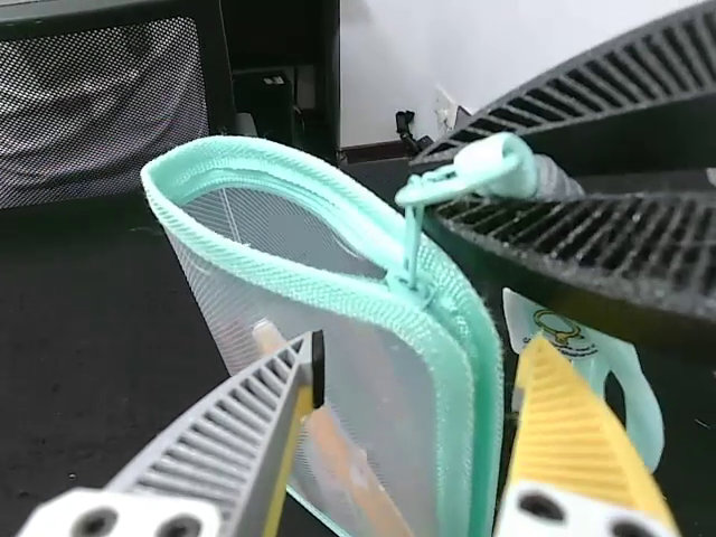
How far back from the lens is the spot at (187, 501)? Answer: 0.077 meters
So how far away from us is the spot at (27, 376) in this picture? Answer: 0.354 meters
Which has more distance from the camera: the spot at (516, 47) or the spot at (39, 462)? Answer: the spot at (516, 47)
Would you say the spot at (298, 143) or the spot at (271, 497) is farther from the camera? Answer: the spot at (298, 143)
